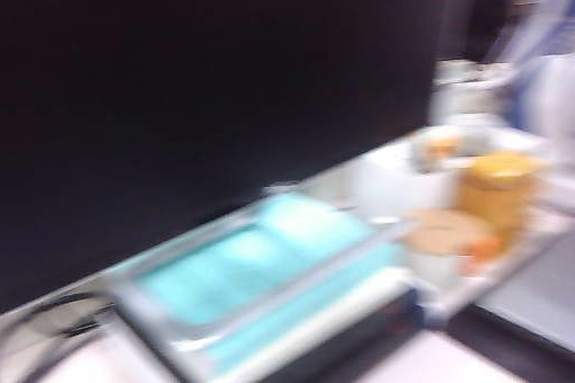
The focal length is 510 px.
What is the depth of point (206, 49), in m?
0.35
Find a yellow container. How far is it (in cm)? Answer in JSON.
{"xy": [498, 184], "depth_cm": 61.4}
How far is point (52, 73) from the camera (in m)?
0.29
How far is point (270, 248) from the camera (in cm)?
54.5
